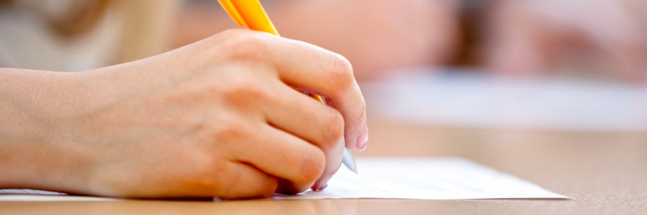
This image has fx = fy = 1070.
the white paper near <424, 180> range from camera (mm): 550
